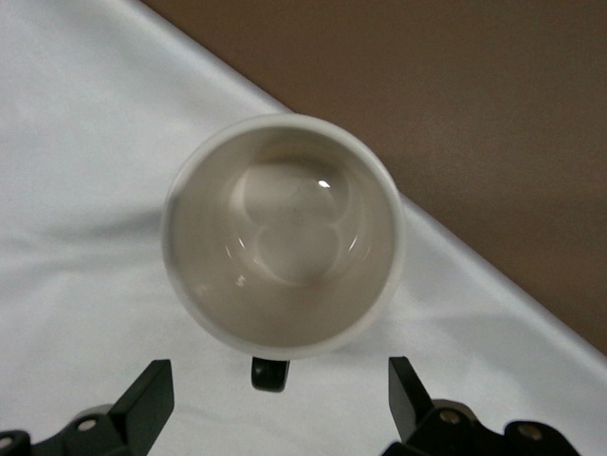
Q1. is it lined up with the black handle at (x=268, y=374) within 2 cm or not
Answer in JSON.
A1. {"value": false}

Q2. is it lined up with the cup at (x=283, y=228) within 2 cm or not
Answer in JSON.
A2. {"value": false}

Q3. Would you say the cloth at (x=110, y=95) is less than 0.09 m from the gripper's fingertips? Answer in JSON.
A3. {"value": false}

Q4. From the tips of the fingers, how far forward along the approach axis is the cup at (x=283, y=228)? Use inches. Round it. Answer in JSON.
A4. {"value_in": 3}

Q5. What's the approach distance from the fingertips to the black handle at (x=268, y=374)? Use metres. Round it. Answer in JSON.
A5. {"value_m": 0.06}

